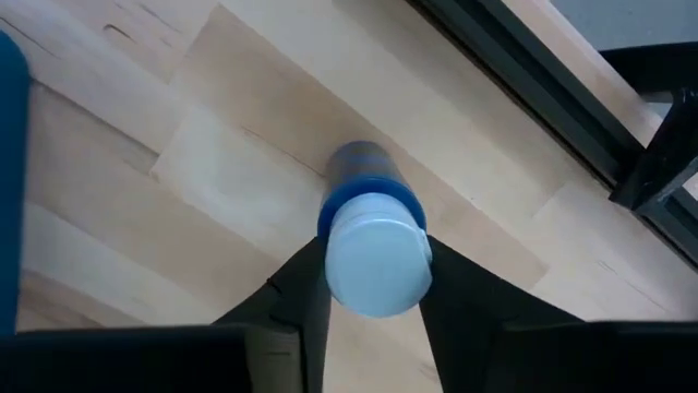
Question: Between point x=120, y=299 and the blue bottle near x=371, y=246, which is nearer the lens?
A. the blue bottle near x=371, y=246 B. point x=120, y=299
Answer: A

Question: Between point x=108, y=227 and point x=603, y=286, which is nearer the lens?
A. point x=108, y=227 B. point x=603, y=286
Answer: A

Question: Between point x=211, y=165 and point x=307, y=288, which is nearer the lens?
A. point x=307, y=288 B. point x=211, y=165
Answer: A

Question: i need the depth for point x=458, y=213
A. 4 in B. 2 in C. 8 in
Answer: C

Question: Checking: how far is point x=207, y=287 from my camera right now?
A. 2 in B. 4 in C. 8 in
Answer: C

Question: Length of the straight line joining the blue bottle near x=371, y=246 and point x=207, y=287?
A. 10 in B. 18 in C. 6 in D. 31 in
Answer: C

